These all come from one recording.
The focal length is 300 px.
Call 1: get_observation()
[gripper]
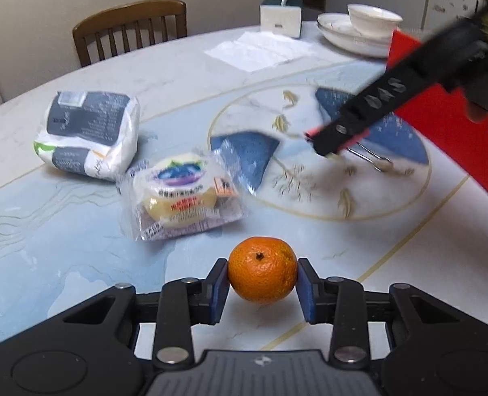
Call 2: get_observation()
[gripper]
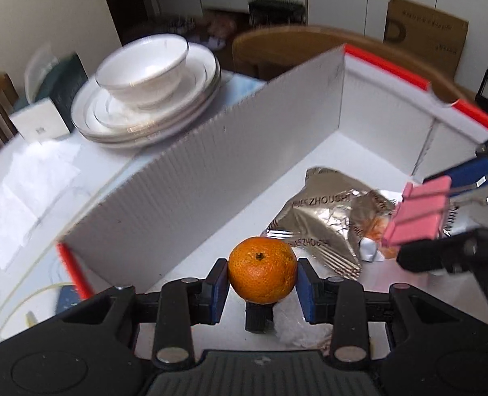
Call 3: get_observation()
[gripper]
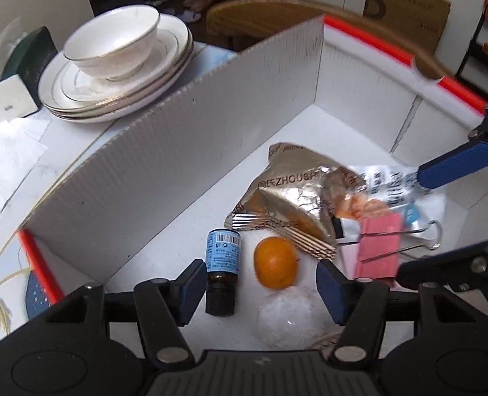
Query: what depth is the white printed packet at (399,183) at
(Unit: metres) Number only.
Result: 0.222
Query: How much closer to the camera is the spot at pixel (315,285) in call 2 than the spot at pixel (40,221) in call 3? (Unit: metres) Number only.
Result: 0.036
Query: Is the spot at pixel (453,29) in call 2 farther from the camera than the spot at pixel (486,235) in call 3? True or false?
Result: True
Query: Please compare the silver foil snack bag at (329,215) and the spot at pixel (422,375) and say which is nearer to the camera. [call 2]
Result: spot at pixel (422,375)
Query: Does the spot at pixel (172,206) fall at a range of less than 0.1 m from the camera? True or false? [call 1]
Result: False
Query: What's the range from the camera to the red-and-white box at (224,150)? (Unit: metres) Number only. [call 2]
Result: 0.219
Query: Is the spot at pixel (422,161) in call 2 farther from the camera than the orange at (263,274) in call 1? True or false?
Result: True
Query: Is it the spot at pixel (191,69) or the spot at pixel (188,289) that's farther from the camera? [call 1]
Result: spot at pixel (191,69)
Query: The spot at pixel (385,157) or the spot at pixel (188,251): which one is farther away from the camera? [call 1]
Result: spot at pixel (385,157)
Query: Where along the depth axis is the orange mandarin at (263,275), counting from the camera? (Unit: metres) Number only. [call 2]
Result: 0.135
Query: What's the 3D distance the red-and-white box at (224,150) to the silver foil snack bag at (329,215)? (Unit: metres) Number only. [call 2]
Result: 0.091
